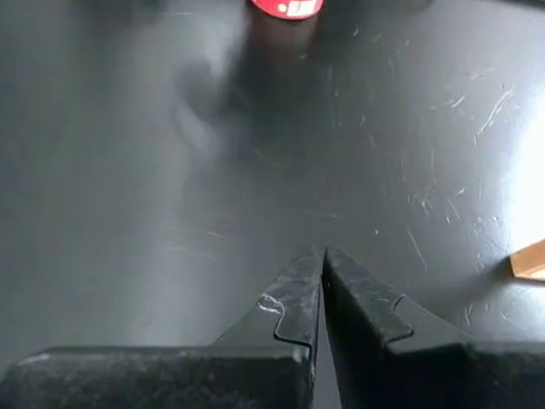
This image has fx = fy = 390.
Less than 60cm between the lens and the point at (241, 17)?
yes
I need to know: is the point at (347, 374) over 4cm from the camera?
yes
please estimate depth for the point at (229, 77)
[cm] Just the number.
35.2
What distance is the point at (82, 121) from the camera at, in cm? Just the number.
30.8
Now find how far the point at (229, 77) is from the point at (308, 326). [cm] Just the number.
32.2
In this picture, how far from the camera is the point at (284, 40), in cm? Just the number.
38.6
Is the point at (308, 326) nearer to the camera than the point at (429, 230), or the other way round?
point at (308, 326)
